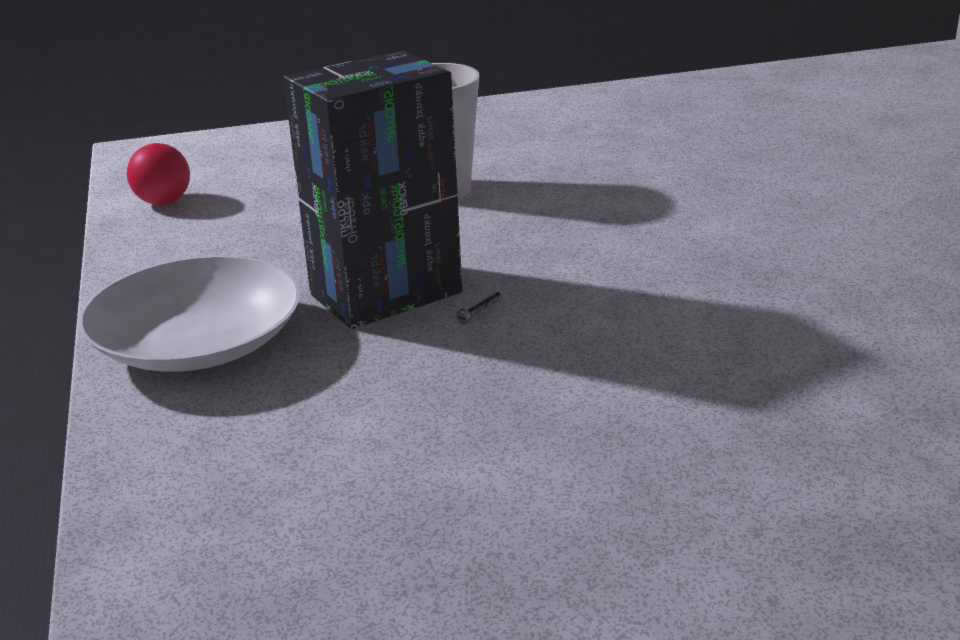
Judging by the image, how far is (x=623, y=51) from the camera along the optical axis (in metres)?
3.925

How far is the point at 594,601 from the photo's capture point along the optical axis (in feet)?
1.974

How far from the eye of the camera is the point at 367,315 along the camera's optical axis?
86.4cm

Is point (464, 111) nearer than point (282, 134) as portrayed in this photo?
Yes

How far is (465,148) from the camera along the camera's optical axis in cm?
104.4

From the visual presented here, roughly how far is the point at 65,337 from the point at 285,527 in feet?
5.999

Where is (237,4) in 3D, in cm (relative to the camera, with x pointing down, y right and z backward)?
(-127.6, -98.1, -470.5)

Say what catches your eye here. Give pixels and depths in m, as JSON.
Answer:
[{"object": "bolt", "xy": [467, 314], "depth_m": 0.856}, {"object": "bowl", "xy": [190, 312], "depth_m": 0.887}]

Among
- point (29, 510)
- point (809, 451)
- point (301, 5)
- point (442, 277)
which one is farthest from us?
point (301, 5)

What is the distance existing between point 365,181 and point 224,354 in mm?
155

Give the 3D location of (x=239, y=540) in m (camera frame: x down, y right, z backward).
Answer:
(0.124, -0.135, -0.655)

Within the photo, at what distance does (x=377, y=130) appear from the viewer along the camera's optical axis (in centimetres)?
80.6

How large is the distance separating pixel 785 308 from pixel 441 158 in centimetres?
27.8

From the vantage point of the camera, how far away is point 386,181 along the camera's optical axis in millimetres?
827

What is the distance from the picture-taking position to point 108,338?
0.835 m

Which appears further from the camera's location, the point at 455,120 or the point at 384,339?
the point at 455,120

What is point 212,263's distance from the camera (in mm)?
906

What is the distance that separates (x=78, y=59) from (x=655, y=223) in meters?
3.563
